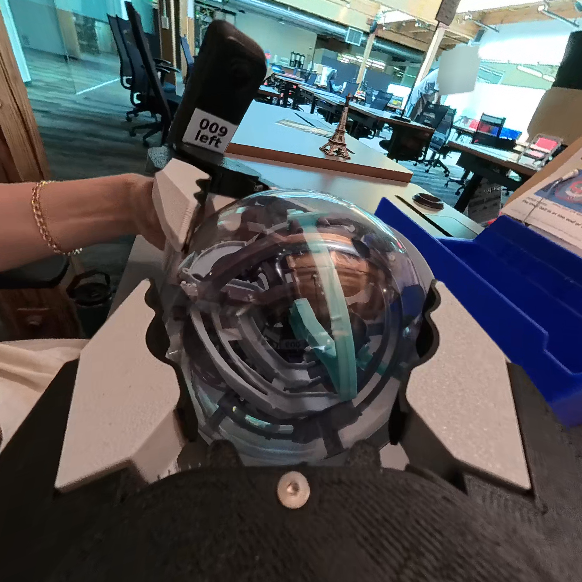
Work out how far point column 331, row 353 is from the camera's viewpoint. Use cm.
About 11 cm.
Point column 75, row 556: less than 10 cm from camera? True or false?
True.
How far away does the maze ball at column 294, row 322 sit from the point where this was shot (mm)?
About 113 mm.
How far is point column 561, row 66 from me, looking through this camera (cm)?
About 147 cm.
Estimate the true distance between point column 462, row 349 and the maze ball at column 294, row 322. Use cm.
About 6 cm.
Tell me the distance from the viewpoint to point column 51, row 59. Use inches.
About 159 in.
